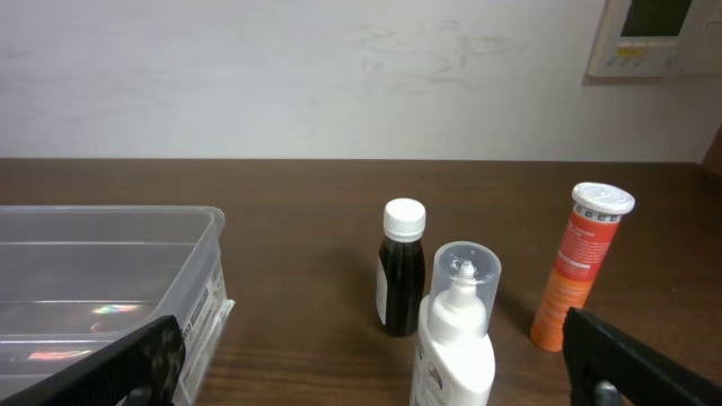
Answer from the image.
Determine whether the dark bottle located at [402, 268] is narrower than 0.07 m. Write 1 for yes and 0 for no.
1
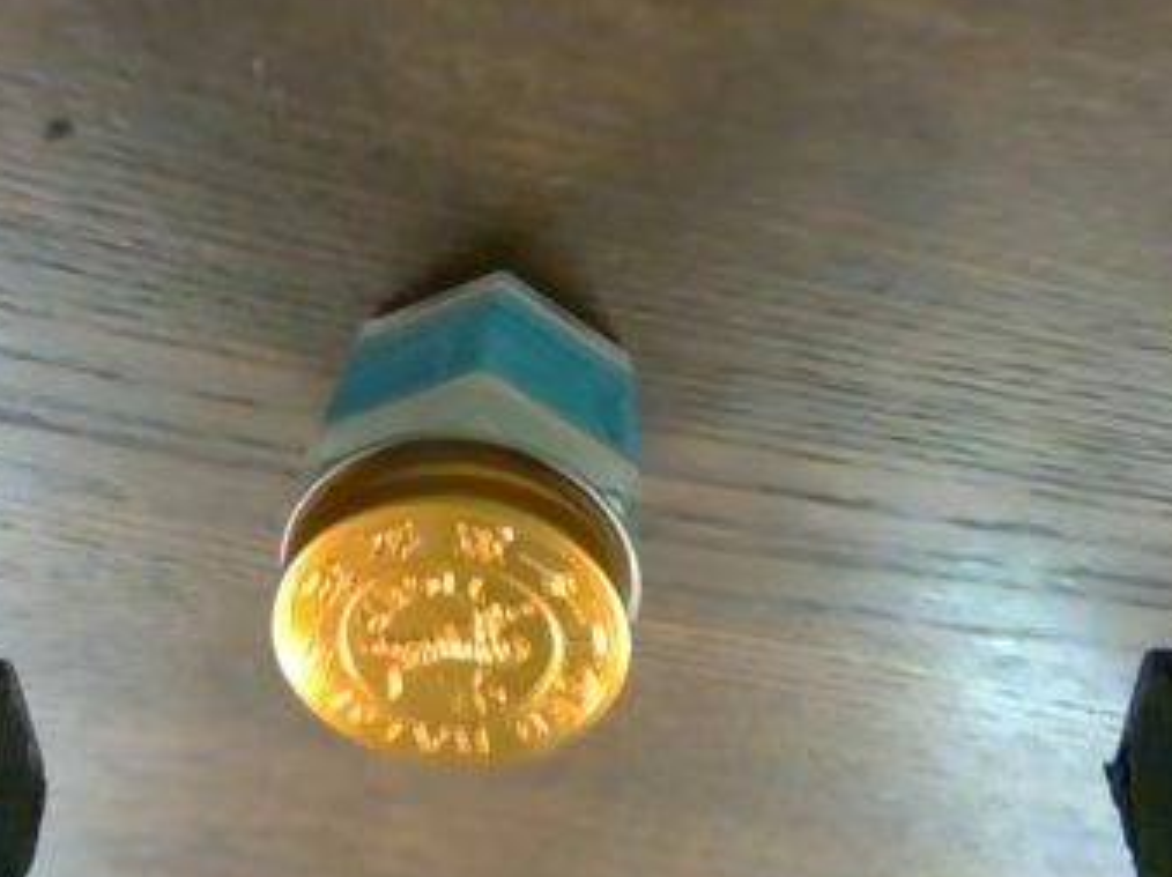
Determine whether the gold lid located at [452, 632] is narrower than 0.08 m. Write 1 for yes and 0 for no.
1
